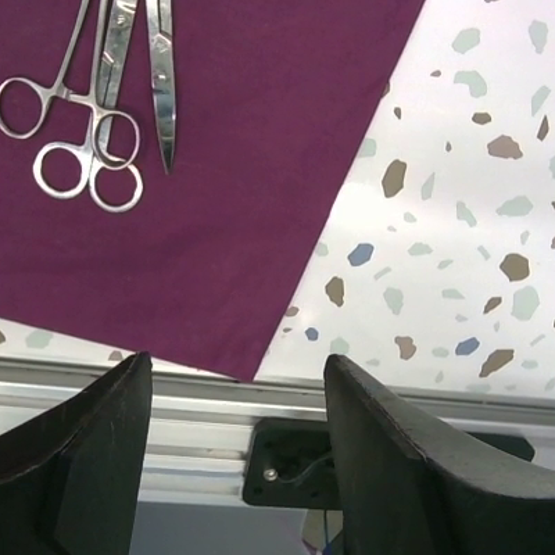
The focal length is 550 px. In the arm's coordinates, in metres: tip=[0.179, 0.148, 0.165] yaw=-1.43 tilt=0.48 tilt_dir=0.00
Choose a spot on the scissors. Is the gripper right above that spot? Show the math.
Scissors: at (110, 47)
Spot straight below the gripper: (219, 221)
Error right in the picture ≈ -0.050 m
Error up in the picture ≈ 0.085 m
Picture right, in the arm's axes = (cos(yaw), sin(yaw)) = (cos(-1.43), sin(-1.43)) = (0.140, -0.990)
Picture up, in the arm's axes = (-sin(yaw), cos(yaw)) = (0.990, 0.140)
Move = error right × picture right + error up × picture up = -0.050 × (0.140, -0.990) + 0.085 × (0.990, 0.140) = (0.077, 0.061) m
Goal = tip + move = (0.179, 0.148) + (0.077, 0.061) = (0.256, 0.209) m
Length of the move = √(0.077² + 0.061²) = 0.098 m
Lined up (within 0.02 m)? 0.098 ≥ 0.02, so no
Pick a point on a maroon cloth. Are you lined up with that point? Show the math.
Maroon cloth: at (289, 45)
Spot straight below the gripper: (219, 221)
Error right in the picture ≈ 0.034 m
Error up in the picture ≈ 0.086 m
Picture right, in the arm's axes = (cos(yaw), sin(yaw)) = (cos(-1.43), sin(-1.43)) = (0.140, -0.990)
Picture up, in the arm's axes = (-sin(yaw), cos(yaw)) = (0.990, 0.140)
Move = error right × picture right + error up × picture up = 0.034 × (0.140, -0.990) + 0.086 × (0.990, 0.140) = (0.090, -0.022) m
Goal = tip + move = (0.179, 0.148) + (0.090, -0.022) = (0.269, 0.126) m
Length of the move = √(0.090² + (-0.022)²) = 0.093 m
Lined up (within 0.02 m)? 0.093 ≥ 0.02, so no
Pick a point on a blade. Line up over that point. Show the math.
Blade: at (156, 2)
Spot straight below the gripper: (219, 221)
Error right in the picture ≈ -0.027 m
Error up in the picture ≈ 0.104 m
Picture right, in the arm's axes = (cos(yaw), sin(yaw)) = (cos(-1.43), sin(-1.43)) = (0.140, -0.990)
Picture up, in the arm's axes = (-sin(yaw), cos(yaw)) = (0.990, 0.140)
Move = error right × picture right + error up × picture up = -0.027 × (0.140, -0.990) + 0.104 × (0.990, 0.140) = (0.099, 0.041) m
Goal = tip + move = (0.179, 0.148) + (0.099, 0.041) = (0.278, 0.189) m
Length of the move = √(0.099² + 0.041²) = 0.107 m
Lined up before the move (within 0.02 m)? 0.107 ≥ 0.02, so no
